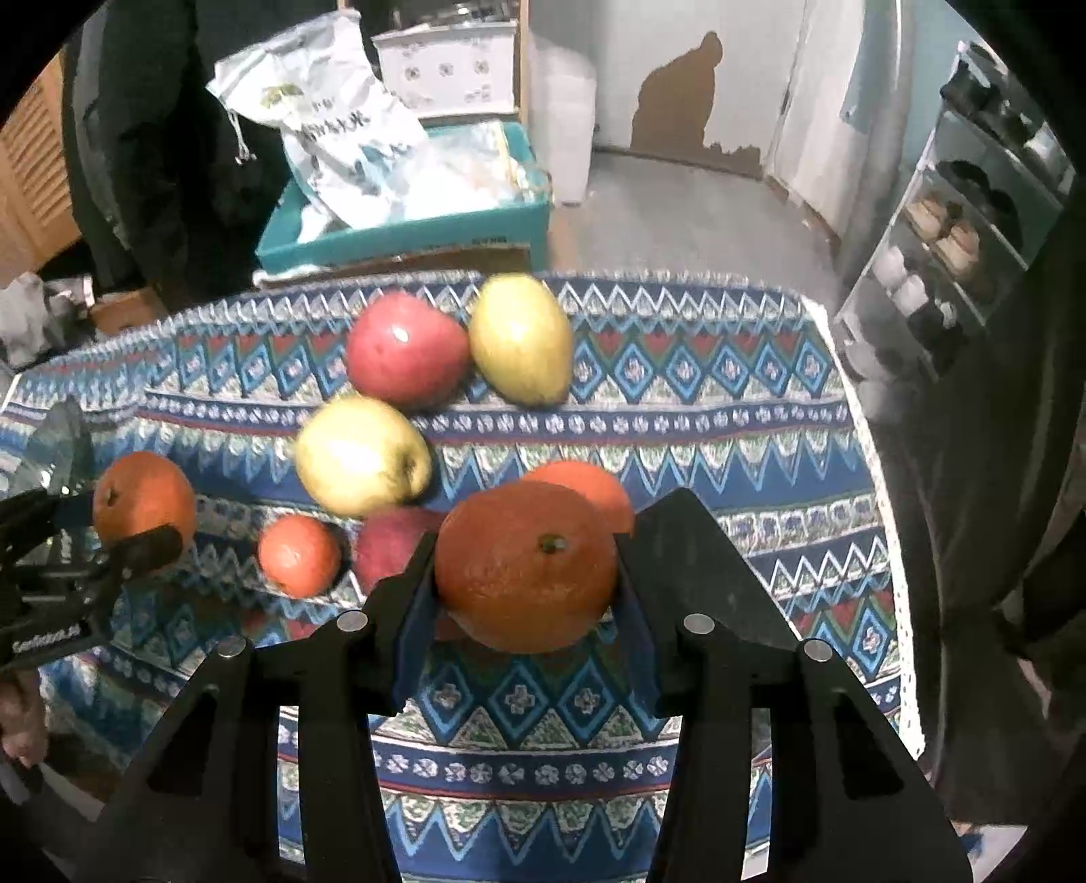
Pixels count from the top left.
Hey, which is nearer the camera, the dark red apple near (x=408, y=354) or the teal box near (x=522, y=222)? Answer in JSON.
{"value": "dark red apple"}

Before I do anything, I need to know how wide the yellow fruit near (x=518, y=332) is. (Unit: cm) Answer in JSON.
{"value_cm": 6.0}

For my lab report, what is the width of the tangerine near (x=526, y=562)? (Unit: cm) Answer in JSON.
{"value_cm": 4.4}

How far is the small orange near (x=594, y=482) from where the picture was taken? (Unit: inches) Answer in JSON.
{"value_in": 7.5}

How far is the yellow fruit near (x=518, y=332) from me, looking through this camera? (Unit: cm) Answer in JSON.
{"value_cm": 22.9}

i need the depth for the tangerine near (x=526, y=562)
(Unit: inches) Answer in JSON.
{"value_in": 3.4}

